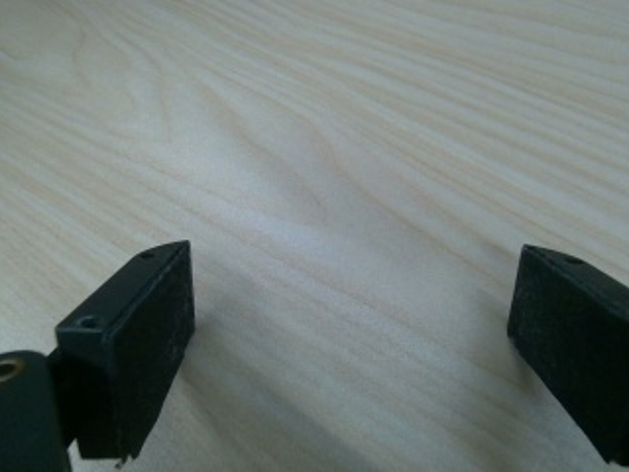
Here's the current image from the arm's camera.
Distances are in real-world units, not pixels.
point <462, 191> to point <138, 272> dist - 9.2 cm
foreground pick, point <486, 384> vs point <138, 272> - Point <138, 272>
proximity winner point <329, 91> vs point <262, 335> - Point <262, 335>
point <339, 384> depth - 9.8 cm
more distant: point <435, 410> or point <462, 191> - Point <462, 191>
3D distance between point <262, 335> and point <329, 91> - 8.5 cm
straight-line distance point <435, 410> to point <339, 384> - 2.2 cm
